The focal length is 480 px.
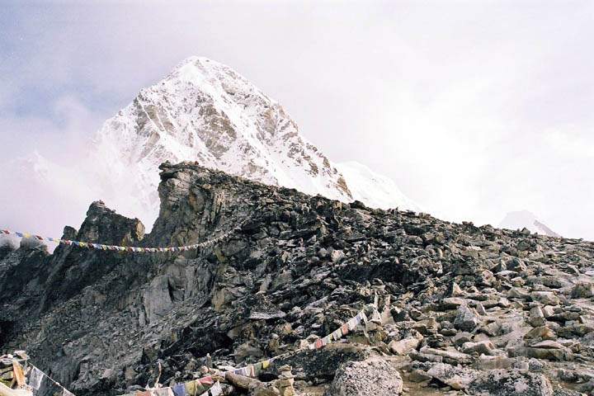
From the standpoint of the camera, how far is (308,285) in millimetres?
18406

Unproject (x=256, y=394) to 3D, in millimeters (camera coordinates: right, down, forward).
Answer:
(-656, 3226, 7879)

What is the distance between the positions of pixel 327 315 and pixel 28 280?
60168mm

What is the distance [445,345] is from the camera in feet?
31.8

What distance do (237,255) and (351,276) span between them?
9.59m

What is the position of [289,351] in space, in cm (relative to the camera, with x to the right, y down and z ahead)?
(-18, 386, 1213)

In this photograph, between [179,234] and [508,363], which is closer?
[508,363]

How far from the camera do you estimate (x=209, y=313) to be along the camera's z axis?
22.1 meters

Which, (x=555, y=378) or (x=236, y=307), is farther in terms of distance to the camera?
(x=236, y=307)

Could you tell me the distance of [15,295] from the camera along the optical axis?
59.3 m

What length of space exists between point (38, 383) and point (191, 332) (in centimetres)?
1147

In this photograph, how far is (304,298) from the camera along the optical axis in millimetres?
17656

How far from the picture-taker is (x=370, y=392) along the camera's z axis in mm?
7102

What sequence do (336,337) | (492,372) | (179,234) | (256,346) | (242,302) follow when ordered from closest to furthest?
(492,372), (336,337), (256,346), (242,302), (179,234)

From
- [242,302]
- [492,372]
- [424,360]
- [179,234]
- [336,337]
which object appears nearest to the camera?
[492,372]

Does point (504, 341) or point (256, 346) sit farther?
point (256, 346)

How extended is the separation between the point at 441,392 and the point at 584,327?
3718 mm

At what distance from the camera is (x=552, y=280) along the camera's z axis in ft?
47.0

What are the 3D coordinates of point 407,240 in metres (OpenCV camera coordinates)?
(4.88, 1.88, 21.31)

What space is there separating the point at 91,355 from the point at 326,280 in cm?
1866

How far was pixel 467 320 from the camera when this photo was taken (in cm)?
1082

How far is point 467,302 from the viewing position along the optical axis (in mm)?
12750

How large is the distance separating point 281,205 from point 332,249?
27.7 ft
